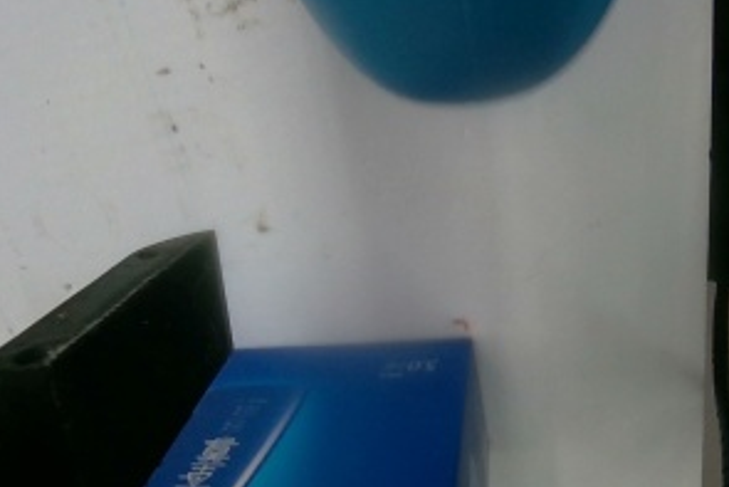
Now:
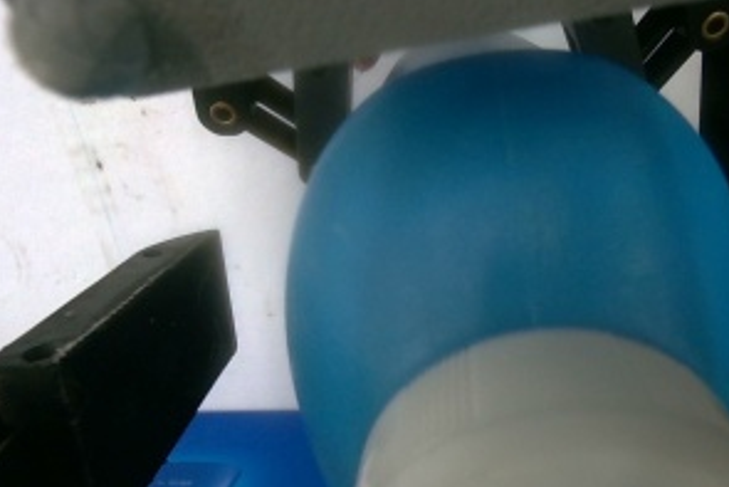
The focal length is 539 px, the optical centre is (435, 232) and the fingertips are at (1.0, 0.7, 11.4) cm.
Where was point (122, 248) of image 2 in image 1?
[196, 202]
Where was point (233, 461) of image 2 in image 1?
[301, 383]
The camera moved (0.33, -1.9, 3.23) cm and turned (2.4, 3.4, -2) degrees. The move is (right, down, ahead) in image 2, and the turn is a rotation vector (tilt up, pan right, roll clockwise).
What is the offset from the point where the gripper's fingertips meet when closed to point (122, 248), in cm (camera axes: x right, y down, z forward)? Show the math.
Same point in image 1: (196, 202)
Lens distortion: small
Without the rotation = (196, 202) rotated by (-2.4, -3.4, 2) degrees = (158, 215)
Parallax in x = 158 − 122 = 36 px
Pixels from centre = 158 − 435 = -277 px
Depth = (focal length × move right − pixels from centre × move ahead) ÷ parallax = (539 × 0.33 − (-277) × 3.23) ÷ 36 = (177.87 − (-894.71)) ÷ 36 = 1072.58 ÷ 36 = 29.8 cm
Right of the camera ≈ -17.5 cm
Down from the camera ≈ 0.9 cm
Offset = (right, down, depth) − fingertips = (-17.5, 0.9, 29.8) − (1.0, 0.7, 11.4) = (-18.5, 0.2, 18.4) cm
Would closing now pinch that exact spot? no
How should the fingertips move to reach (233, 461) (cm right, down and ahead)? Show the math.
Same point in image 1: (301, 383)
Lens distortion: small
Without the rotation = (301, 383) rotated by (-2.4, -3.4, 2) degrees = (259, 405)
Parallax in y = 405 − 461 = -56 px
Pixels from centre = 405 − 232 = 173 px
Depth = (focal length × move down − pixels from centre × move ahead) ÷ parallax = (539 × (-1.9) − 173 × 3.23) ÷ (-56) = (-1024.1 − 558.79) ÷ (-56) = -1582.89 ÷ (-56) = 28.3 cm
Right of the camera = (x − centre x) × depth ÷ focal length = (233 − 435) × 28.3 ÷ 539 = -10.6 cm
Down from the camera = (y − centre y) × depth ÷ focal length = (461 − 232) × 28.3 ÷ 539 = 12.0 cm
Offset = (right, down, depth) − fingertips = (-10.6, 12.0, 28.3) − (1.0, 0.7, 11.4) = (-11.6, 11.3, 16.9) cm
Would closing now pinch that exact spot? no
